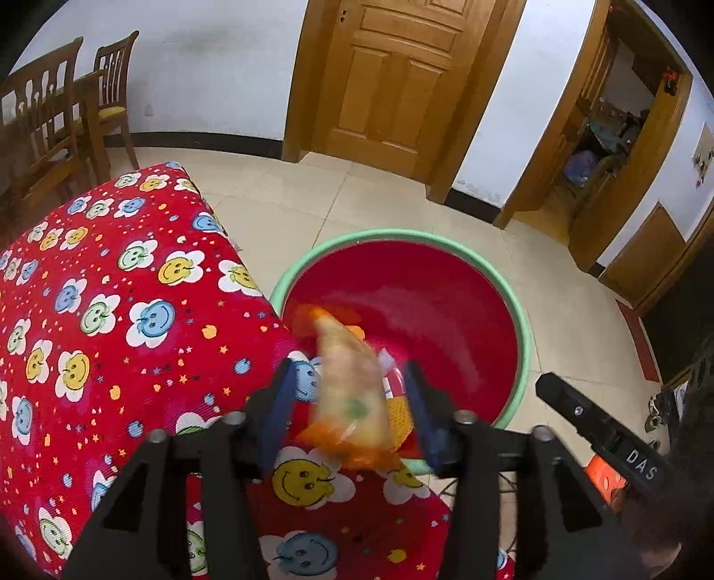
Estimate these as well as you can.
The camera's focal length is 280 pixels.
Query: From this vantage point, how far off is the point at (428, 215)?
Result: 1.37 metres.
Query: Please compare the basin located at (519, 313) and the floor located at (558, 286) and say which is nearer to the camera.
Result: The basin.
Query: How distant is the basin located at (519, 313) from the point at (554, 199)?
Result: 3.06 metres.
Query: Estimate how far from the lens the point at (574, 340) is.
Result: 1.03 metres.
Query: What's the depth to the point at (170, 248)?
Result: 0.18 metres.
Query: Need the closer of the point at (550, 200) and the point at (275, 356) to the camera.
Result: The point at (275, 356).
Query: Depth check: which is nearer the camera, the point at (554, 199) or the point at (367, 97)?
Result: The point at (367, 97).
Query: Can you estimate how far the point at (428, 215) is from the floor located at (558, 286)?
Result: 0.89 metres.
